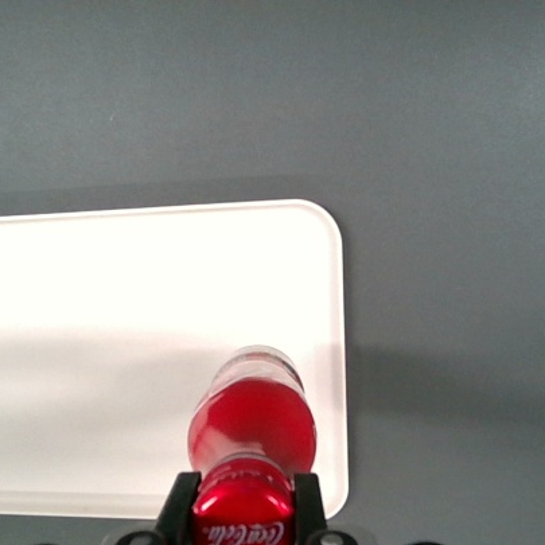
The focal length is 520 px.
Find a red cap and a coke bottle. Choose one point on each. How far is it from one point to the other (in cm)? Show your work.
Red cap: at (242, 530), depth ≈ 13.2 cm
Coke bottle: at (250, 438), depth ≈ 17.4 cm
Difference in the image plane ≈ 1.5 cm
Depth difference = 17.4 − 13.2 = 4.2 cm
Straight-line distance = √(difference in the image plane² + depth difference²) = √(1.5² + 4.2²) = 4.5 cm
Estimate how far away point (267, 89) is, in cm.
36.9
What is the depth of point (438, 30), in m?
0.349
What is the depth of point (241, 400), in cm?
19.0
